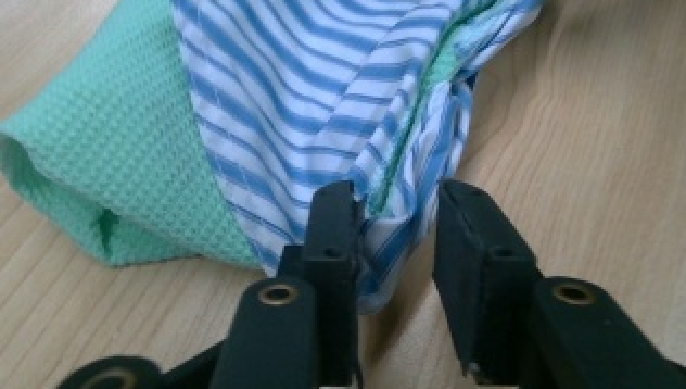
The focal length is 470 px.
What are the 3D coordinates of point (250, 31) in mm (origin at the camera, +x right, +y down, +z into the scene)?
(-27, -47, 137)

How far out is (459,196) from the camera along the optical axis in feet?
0.296

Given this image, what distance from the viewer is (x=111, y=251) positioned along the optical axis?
13.4 centimetres

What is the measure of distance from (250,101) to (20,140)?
0.181 feet

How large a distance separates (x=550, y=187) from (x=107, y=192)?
0.120m

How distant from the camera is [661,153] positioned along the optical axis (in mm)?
138

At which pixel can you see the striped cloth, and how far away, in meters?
[322,64], 0.139 meters

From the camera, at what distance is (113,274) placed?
13.5 centimetres

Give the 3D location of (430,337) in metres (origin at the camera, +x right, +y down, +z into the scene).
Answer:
(0.022, 0.037, 0.120)

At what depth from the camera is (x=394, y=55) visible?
124mm

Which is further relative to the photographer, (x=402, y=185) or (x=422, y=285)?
(x=422, y=285)

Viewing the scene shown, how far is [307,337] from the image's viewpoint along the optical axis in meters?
0.061

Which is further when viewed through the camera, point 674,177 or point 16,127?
point 674,177

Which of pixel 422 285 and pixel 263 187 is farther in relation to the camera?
pixel 422 285

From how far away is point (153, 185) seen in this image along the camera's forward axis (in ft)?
0.393

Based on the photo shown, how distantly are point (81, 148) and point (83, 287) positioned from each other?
0.044m

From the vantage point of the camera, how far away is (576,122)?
14.6 cm

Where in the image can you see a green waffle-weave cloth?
[105, 137]
